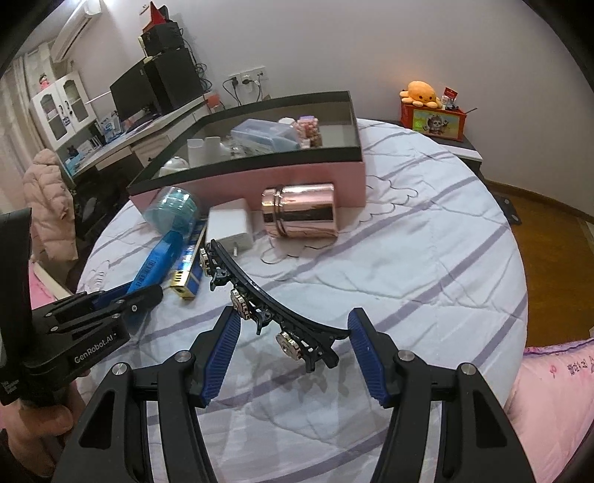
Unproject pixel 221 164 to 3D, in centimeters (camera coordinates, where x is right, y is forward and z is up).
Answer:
(-6.4, 18.8, 8.1)

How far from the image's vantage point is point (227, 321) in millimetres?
96

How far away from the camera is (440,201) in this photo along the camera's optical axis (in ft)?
0.592

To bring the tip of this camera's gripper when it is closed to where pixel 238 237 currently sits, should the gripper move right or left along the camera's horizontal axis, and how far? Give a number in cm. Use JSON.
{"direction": "left", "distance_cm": 4.6}

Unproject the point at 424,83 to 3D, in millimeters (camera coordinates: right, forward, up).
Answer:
(611, 705, 796)

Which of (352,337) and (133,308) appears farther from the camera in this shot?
(133,308)

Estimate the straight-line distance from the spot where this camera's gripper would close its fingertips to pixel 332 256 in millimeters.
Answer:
60

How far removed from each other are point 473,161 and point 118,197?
235.1 cm

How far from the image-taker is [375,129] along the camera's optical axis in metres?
0.296

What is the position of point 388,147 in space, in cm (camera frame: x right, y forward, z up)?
(12.3, 25.3, 13.7)

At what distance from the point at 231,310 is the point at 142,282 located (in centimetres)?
12.2

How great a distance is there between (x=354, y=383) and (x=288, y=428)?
4.5 cm

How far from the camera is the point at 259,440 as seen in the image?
0.315 feet

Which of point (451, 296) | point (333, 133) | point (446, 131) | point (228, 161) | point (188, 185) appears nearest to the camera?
point (451, 296)

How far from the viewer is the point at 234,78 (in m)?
1.032

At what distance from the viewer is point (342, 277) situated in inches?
6.14

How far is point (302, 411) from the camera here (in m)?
0.104

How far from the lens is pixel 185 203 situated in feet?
0.628

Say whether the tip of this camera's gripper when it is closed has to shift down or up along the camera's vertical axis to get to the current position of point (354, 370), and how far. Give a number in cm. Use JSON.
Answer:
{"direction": "down", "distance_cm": 2.9}

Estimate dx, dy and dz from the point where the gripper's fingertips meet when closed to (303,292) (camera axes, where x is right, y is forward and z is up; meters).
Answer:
(0.006, 0.026, 0.011)

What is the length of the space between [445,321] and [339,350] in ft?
0.234

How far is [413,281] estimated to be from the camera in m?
0.140

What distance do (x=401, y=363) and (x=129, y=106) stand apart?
1921mm

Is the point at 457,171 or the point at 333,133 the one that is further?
the point at 333,133

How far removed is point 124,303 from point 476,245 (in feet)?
0.912

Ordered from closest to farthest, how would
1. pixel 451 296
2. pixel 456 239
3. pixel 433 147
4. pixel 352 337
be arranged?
pixel 352 337 < pixel 451 296 < pixel 456 239 < pixel 433 147

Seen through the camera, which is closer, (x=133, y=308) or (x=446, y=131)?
(x=133, y=308)
